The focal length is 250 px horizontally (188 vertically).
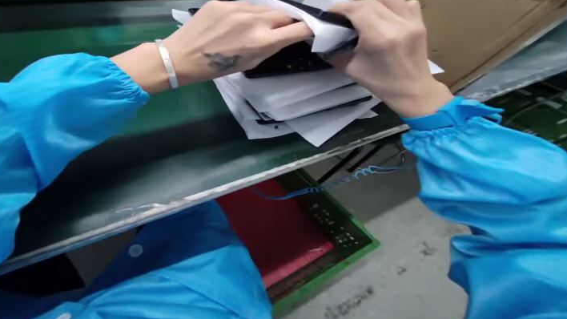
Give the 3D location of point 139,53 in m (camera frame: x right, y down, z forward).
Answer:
(-0.107, -0.104, 0.158)

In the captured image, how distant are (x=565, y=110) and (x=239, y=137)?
1.564 m

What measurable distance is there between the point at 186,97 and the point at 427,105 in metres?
0.269

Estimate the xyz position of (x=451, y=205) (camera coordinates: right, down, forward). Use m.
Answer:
(0.165, 0.056, 0.338)

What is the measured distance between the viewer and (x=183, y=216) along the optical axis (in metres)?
0.422

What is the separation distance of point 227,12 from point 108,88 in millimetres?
110

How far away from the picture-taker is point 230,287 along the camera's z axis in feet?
1.227

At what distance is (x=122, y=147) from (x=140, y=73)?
0.438 ft

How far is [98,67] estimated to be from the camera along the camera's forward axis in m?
0.130

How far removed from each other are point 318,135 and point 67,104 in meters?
0.275

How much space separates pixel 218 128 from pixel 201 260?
25.1 centimetres

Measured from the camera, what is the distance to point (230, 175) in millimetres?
280

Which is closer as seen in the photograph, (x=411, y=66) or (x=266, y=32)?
(x=266, y=32)

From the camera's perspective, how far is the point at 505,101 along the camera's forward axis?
1.327 metres

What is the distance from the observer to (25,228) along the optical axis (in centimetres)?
18.4

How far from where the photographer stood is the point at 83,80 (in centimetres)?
12.2

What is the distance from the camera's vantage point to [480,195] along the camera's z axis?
284mm

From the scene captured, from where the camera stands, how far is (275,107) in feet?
0.864

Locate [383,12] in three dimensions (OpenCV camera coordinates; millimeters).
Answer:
(83, -157, 203)
